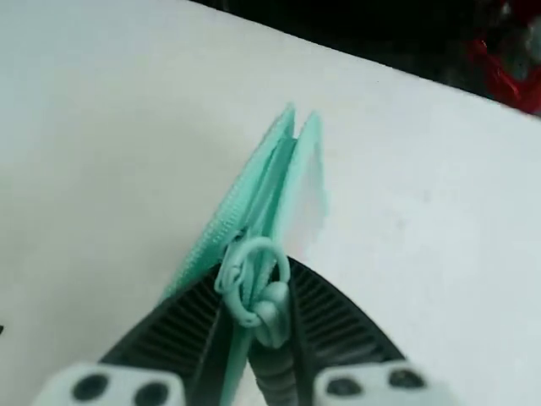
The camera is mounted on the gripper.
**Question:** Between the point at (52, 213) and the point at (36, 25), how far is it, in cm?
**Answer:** They're about 21.2 centimeters apart.

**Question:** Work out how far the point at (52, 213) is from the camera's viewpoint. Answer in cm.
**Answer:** It's roughly 34.4 centimeters from the lens.

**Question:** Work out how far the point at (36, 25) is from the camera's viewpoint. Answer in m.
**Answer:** It's roughly 0.402 meters from the lens.

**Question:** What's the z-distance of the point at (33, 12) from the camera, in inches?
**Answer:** The depth is 16.0 inches.

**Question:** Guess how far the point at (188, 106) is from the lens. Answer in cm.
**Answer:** Maybe 38.4 centimeters.

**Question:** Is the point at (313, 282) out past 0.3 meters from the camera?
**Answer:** No.

